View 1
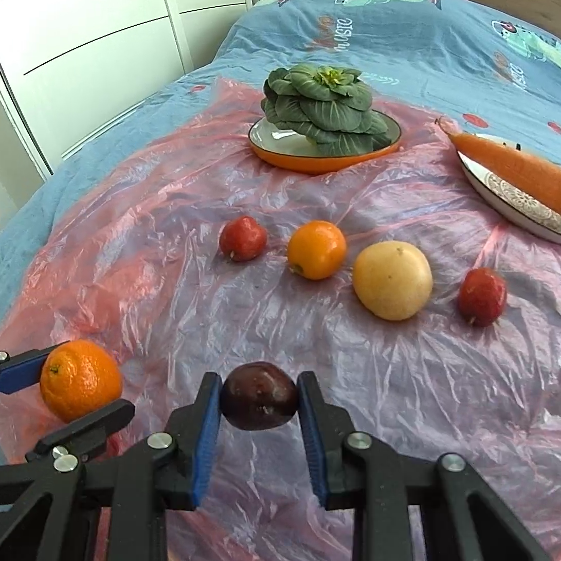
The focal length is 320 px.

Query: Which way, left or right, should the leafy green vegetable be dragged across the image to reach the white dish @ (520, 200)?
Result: right
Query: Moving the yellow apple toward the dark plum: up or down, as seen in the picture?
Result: down
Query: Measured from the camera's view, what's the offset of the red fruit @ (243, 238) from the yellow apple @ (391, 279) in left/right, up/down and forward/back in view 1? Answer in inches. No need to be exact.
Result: left by 3 / up by 1 / forward by 2
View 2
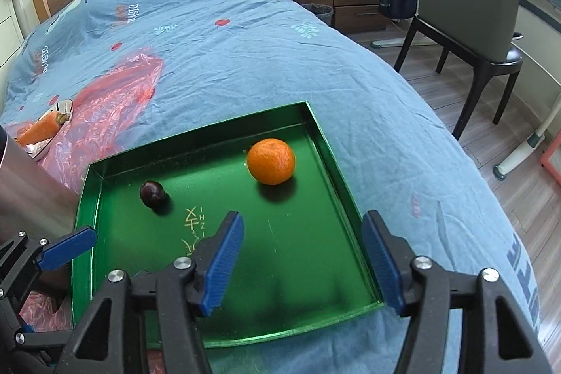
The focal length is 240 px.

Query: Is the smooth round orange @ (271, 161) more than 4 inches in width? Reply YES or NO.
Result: NO
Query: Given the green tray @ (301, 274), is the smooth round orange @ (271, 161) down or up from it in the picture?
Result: up
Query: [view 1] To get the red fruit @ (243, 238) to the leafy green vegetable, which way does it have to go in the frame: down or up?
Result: up
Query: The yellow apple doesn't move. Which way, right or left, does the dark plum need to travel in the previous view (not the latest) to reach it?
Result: right
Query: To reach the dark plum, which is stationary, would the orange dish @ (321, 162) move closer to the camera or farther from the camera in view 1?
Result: closer
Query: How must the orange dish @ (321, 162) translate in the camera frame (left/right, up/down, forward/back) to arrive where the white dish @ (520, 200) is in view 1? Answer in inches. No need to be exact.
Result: right by 7 / down by 1 / back by 2
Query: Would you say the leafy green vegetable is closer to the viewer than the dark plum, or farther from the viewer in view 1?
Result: farther
